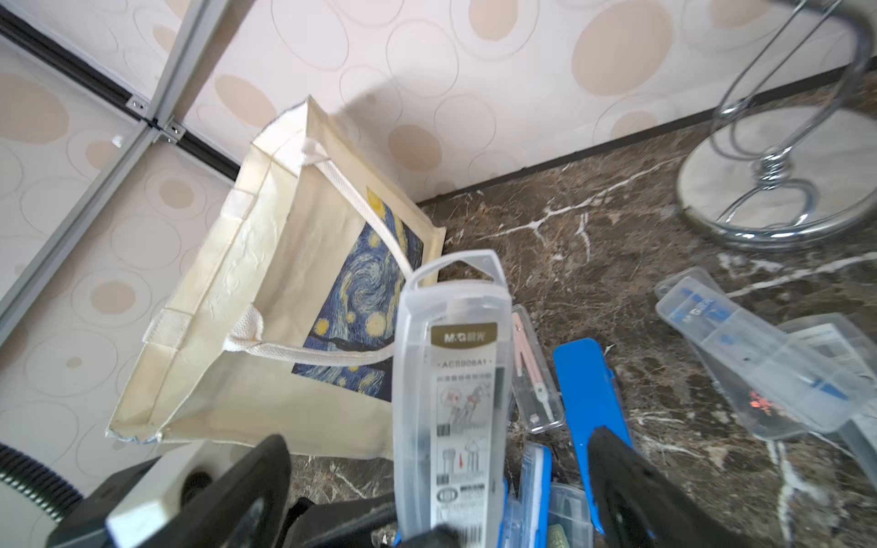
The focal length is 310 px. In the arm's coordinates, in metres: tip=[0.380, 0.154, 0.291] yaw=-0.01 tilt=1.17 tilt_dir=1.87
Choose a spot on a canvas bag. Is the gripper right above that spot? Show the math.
Canvas bag: pixel (293, 278)
Spot straight below the gripper: (492, 458)
Offset right in the image ≈ -0.186 m
Offset up in the image ≈ 0.145 m
Image right, in the arm's axes = (cos(yaw), sin(yaw)) = (cos(-0.01), sin(-0.01)) = (1.000, -0.010)
Image up, in the arm's axes = (-sin(yaw), cos(yaw)) = (0.010, 1.000)
Move = offset right × image right + offset up × image up = -0.186 × (1.000, -0.010) + 0.145 × (0.010, 1.000) = (-0.185, 0.147) m
Target = tip + move = (0.380, 0.154) + (-0.185, 0.147) = (0.195, 0.301) m
Distance to move = √((-0.185)² + 0.147²) = 0.236 m
Lined up (within 0.02 m)? 0.236 ≥ 0.02, so no
